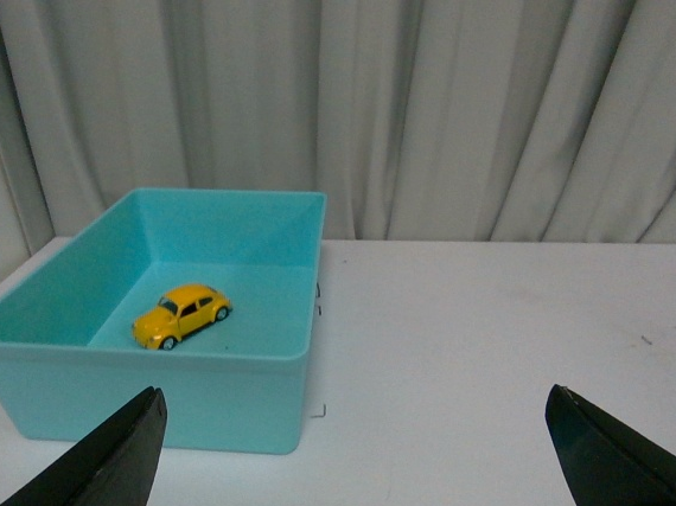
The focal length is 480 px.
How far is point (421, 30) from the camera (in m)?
0.526
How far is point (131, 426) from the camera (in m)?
0.085
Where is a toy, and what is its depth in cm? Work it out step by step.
Position in the image: (191, 307)
Endpoints: (135, 340), (219, 292)
Apparent size = √((219 − 135)² + (340 − 292)²) = 97 px
True size ≈ 9.6 cm
Distance = focal length × true size / apparent size = 480 × 9.6 / 97 = 47.5 cm
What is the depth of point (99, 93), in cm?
57.9
